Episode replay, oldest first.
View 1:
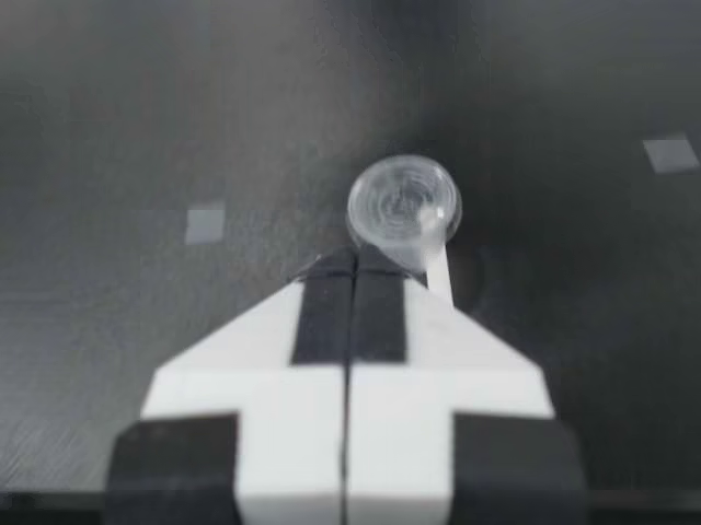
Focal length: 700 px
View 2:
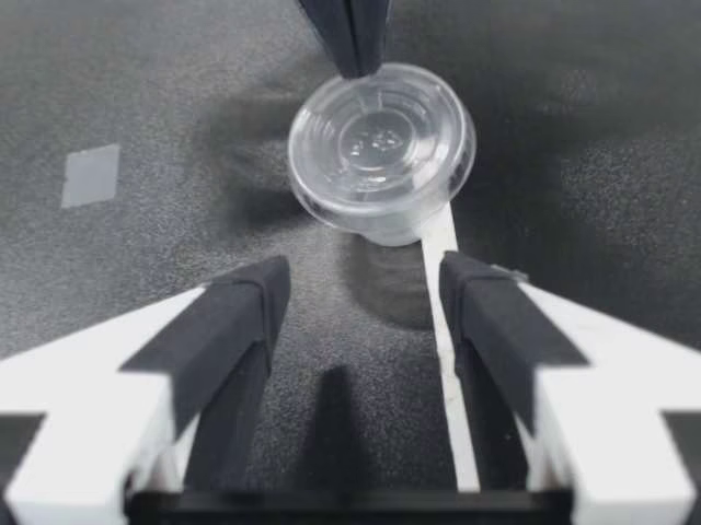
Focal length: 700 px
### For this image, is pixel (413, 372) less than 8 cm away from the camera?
no

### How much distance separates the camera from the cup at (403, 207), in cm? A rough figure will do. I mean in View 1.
Close to 28 cm.

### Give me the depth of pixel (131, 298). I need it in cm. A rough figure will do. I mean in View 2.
Looks like 20 cm.

